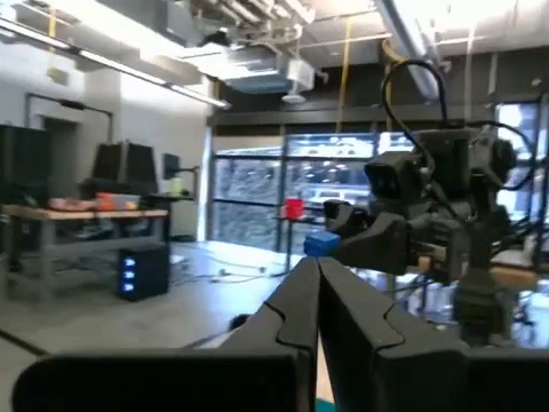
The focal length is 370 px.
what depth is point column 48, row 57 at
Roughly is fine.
In camera coordinates, point column 48, row 57 has a depth of 4.8m.
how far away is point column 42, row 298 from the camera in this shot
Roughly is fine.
The range from the camera to point column 42, row 298 is 3.2m.
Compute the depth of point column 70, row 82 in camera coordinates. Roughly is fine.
The scene depth at point column 70, row 82 is 4.9m.
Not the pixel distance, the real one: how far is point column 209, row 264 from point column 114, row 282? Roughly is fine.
The distance separating point column 209, row 264 and point column 114, row 282 is roughly 1.3m.
